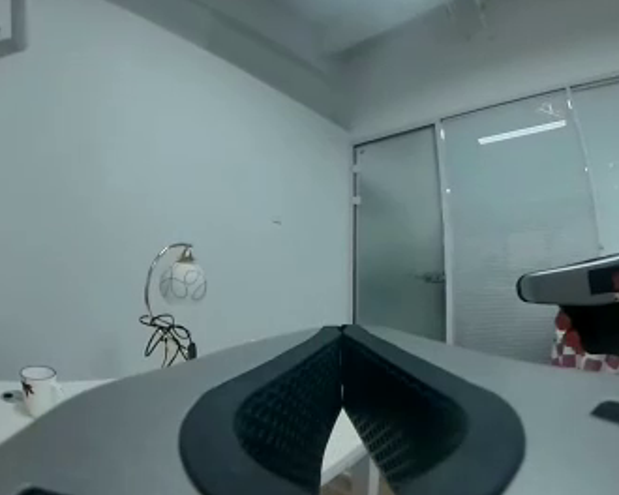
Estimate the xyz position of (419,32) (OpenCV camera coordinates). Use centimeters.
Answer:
(109.2, -215.2, 220.9)

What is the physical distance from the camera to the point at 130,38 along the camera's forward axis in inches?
49.80

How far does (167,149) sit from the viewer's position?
151.2 cm

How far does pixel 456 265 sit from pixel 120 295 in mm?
2196

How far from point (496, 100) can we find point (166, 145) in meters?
2.408

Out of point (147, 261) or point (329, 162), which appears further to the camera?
point (329, 162)

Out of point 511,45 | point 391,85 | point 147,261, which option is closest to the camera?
point 147,261

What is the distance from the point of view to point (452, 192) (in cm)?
205.5

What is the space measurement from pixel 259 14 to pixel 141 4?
1.098 metres

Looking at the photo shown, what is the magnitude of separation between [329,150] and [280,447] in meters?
2.650

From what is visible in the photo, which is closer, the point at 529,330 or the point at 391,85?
the point at 529,330

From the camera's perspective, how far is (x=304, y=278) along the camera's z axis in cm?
229.0

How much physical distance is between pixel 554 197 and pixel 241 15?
9.410 ft

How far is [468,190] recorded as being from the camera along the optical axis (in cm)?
197.3

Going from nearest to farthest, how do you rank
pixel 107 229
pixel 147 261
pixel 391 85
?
1. pixel 107 229
2. pixel 147 261
3. pixel 391 85

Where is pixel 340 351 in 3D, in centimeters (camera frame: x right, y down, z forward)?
(1.1, 3.8, 10.4)

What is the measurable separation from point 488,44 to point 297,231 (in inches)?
92.12

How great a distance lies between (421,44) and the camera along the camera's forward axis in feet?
7.230

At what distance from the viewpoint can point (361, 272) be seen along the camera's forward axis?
266.9 cm

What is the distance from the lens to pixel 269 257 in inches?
80.72

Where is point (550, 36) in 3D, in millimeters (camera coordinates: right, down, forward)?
(1911, -1604, 1372)

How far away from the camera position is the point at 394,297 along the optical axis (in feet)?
7.913
